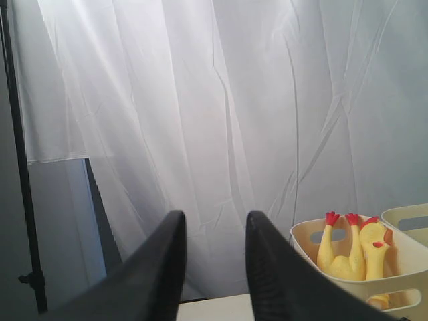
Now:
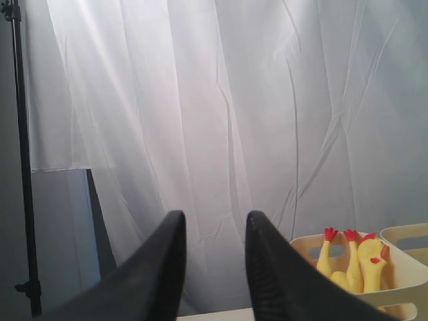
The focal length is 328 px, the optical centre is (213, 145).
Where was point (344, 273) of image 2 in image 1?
[347, 257]
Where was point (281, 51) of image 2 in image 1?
[279, 31]
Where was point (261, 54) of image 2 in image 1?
[259, 35]
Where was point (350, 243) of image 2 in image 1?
[352, 226]
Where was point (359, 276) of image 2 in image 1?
[362, 261]
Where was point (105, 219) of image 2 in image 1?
[106, 208]
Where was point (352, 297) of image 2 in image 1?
on the gripper
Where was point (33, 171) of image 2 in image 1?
[29, 163]
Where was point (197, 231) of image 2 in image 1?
[198, 217]
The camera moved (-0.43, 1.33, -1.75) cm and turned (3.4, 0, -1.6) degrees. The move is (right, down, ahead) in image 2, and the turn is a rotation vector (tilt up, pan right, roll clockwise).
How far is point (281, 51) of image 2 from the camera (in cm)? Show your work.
Same point in image 1: (279, 31)
Lens distortion: small
Corrected for the turn = (279, 31) rotated by (-3.4, 0, 1.6) degrees = (281, 54)
Shift in y = 54 - 51 = 3 px, too small to triangulate
Depth by eye ≈ 78.2 cm
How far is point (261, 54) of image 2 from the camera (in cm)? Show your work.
Same point in image 1: (259, 35)
Lens distortion: small
Corrected for the turn = (259, 35) rotated by (-3.4, 0, 1.6) degrees = (261, 58)
Shift in y = 58 - 54 = 4 px, too small to triangulate
Depth by eye ≈ 78.6 cm
